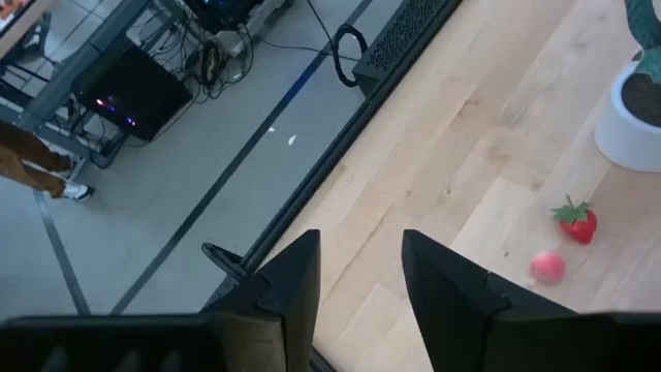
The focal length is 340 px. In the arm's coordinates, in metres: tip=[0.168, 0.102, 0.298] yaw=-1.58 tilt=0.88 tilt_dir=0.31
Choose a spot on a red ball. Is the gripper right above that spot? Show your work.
Red ball: pixel (547, 267)
Spot straight below the gripper: (445, 327)
Error right in the picture ≈ 0.111 m
Error up in the picture ≈ 0.050 m
Picture right, in the arm's axes = (cos(yaw), sin(yaw)) = (cos(-1.58), sin(-1.58)) = (-0.009, -1.000)
Picture up, in the arm's axes = (-sin(yaw), cos(yaw)) = (1.000, -0.009)
Move = error right × picture right + error up × picture up = 0.111 × (-0.009, -1.000) + 0.050 × (1.000, -0.009) = (0.049, -0.111) m
New position = tip + move = (0.168, 0.102) + (0.049, -0.111) = (0.217, -0.009) m
Distance to move = √(0.049² + (-0.111)²) = 0.121 m
Lined up (within 0.02 m)? 0.121 ≥ 0.02, so no
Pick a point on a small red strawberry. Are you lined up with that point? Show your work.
Small red strawberry: pixel (576, 218)
Spot straight below the gripper: (445, 327)
Error right in the picture ≈ 0.148 m
Error up in the picture ≈ 0.095 m
Picture right, in the arm's axes = (cos(yaw), sin(yaw)) = (cos(-1.58), sin(-1.58)) = (-0.009, -1.000)
Picture up, in the arm's axes = (-sin(yaw), cos(yaw)) = (1.000, -0.009)
Move = error right × picture right + error up × picture up = 0.148 × (-0.009, -1.000) + 0.095 × (1.000, -0.009) = (0.094, -0.149) m
New position = tip + move = (0.168, 0.102) + (0.094, -0.149) = (0.262, -0.047) m
Distance to move = √(0.094² + (-0.149)²) = 0.176 m
Lined up (within 0.02 m)? 0.176 ≥ 0.02, so no
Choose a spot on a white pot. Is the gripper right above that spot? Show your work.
White pot: pixel (627, 138)
Spot straight below the gripper: (445, 327)
Error right in the picture ≈ 0.207 m
Error up in the picture ≈ 0.164 m
Picture right, in the arm's axes = (cos(yaw), sin(yaw)) = (cos(-1.58), sin(-1.58)) = (-0.009, -1.000)
Picture up, in the arm's axes = (-sin(yaw), cos(yaw)) = (1.000, -0.009)
Move = error right × picture right + error up × picture up = 0.207 × (-0.009, -1.000) + 0.164 × (1.000, -0.009) = (0.162, -0.208) m
New position = tip + move = (0.168, 0.102) + (0.162, -0.208) = (0.330, -0.106) m
Distance to move = √(0.162² + (-0.208)²) = 0.264 m
Lined up (within 0.02 m)? 0.264 ≥ 0.02, so no
